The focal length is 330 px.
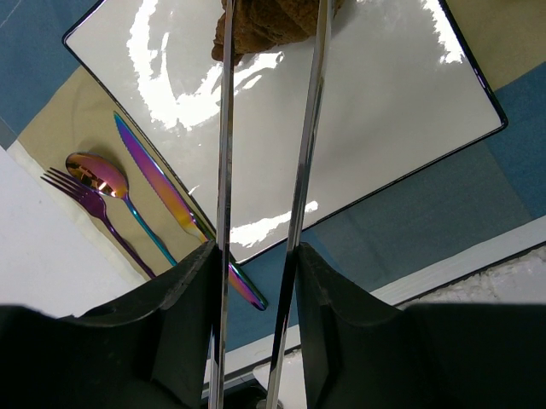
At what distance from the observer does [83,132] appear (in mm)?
283

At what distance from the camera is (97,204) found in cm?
31.2

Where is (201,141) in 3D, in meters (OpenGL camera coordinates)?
(-0.052, 0.053, -0.254)

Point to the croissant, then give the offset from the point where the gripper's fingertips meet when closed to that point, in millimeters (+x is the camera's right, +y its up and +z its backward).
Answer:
(273, 21), offset (8, 116, -25)

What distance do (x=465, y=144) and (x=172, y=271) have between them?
0.198m

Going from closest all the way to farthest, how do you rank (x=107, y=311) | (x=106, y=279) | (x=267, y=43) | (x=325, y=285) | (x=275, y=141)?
1. (x=107, y=311)
2. (x=325, y=285)
3. (x=267, y=43)
4. (x=275, y=141)
5. (x=106, y=279)

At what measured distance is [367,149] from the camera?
0.757ft

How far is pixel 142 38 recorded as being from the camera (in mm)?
229

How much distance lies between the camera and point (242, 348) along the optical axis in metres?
0.351

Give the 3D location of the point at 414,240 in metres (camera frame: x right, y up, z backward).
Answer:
(0.113, -0.024, -0.260)

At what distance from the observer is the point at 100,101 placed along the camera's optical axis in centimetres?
26.8

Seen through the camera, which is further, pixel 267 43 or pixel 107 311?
pixel 267 43

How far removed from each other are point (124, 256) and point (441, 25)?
32.3 centimetres

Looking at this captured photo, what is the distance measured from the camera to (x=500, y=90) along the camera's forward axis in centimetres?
20.8

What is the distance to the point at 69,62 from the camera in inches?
10.22

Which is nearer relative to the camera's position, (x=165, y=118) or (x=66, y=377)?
(x=66, y=377)

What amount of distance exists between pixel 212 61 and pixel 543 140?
0.226 m

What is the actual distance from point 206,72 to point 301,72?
0.067m
